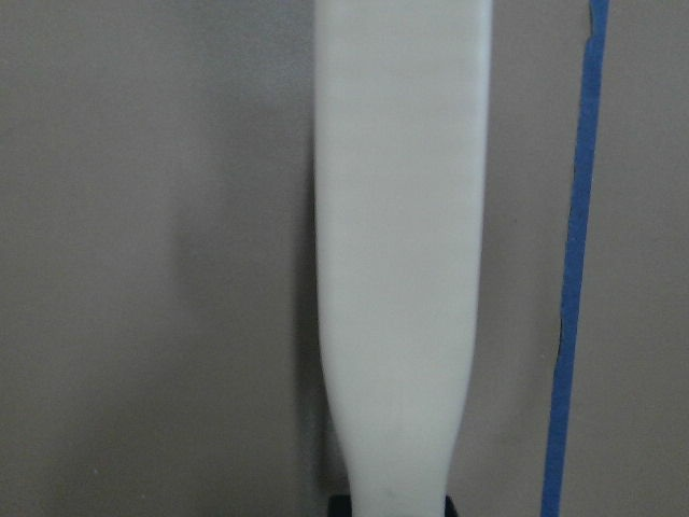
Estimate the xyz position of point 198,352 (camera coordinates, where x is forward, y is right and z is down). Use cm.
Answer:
(24.1, -7.1, 4.6)

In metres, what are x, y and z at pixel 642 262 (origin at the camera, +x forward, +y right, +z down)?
(0.254, 0.151, 0.003)

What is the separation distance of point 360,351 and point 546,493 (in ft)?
0.671

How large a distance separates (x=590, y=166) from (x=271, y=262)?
16.4 cm

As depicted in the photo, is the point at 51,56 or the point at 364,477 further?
the point at 51,56

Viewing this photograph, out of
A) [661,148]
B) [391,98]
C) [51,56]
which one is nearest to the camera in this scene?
[391,98]

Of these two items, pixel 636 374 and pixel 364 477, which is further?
pixel 636 374

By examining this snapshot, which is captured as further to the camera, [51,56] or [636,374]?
[636,374]

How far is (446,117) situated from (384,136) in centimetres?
1.4

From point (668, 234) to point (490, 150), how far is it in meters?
0.103

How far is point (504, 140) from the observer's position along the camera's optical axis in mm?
243

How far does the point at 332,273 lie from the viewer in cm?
11.5

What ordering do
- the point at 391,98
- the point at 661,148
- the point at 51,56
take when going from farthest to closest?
the point at 661,148
the point at 51,56
the point at 391,98

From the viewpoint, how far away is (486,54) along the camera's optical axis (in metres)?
0.112

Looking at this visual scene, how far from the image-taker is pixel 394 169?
10.9cm

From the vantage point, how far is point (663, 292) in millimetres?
256

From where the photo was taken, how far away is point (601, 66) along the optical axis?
24.3 cm

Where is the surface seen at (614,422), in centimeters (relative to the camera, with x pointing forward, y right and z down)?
(26.0, 14.0, 8.7)

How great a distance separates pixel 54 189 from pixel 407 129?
19.1 centimetres

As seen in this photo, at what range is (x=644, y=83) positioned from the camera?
24.6cm

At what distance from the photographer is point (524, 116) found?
0.795 ft

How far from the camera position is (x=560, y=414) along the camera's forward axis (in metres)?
0.257
